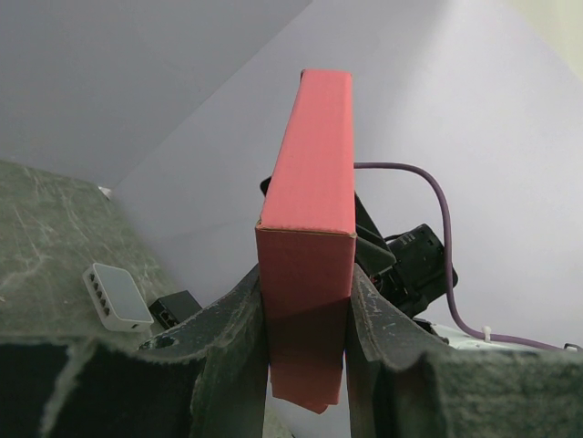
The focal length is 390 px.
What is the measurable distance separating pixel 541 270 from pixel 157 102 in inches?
31.68

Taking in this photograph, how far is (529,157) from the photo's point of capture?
73.4cm

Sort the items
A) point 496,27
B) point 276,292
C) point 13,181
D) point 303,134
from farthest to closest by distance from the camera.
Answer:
point 496,27
point 13,181
point 303,134
point 276,292

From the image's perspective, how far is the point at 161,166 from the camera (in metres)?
0.868

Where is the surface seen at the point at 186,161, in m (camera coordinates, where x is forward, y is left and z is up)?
(0.858, 0.220, 0.123)

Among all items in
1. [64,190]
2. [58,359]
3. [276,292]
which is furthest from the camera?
[64,190]

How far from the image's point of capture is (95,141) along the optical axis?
746 mm

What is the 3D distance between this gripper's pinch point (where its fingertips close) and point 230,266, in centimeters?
68.4

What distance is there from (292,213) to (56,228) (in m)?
0.622

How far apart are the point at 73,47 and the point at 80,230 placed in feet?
0.897

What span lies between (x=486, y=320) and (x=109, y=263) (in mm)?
682

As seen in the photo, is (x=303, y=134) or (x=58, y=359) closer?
(x=58, y=359)

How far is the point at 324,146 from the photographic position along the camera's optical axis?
5.12 inches

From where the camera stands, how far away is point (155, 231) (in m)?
0.857

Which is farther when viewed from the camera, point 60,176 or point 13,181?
point 60,176

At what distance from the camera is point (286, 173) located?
0.117 meters

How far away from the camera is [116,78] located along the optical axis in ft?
2.186

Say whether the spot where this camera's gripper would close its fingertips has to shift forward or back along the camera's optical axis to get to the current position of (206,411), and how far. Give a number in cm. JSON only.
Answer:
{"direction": "back", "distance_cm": 9.1}

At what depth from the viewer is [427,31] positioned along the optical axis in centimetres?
78.6

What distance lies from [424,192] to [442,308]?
22.6 cm

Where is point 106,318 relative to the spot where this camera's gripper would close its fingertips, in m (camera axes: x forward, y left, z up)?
(0.389, 0.250, -0.112)

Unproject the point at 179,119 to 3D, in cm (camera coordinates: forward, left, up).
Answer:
(85.4, 23.3, 21.0)

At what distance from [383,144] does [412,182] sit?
9.8cm

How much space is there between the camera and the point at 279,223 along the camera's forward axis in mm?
99

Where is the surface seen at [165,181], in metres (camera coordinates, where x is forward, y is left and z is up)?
(0.863, 0.265, 0.080)

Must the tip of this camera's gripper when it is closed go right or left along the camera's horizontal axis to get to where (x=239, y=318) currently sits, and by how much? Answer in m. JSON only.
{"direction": "left", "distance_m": 0.020}

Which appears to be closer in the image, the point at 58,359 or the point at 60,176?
the point at 58,359
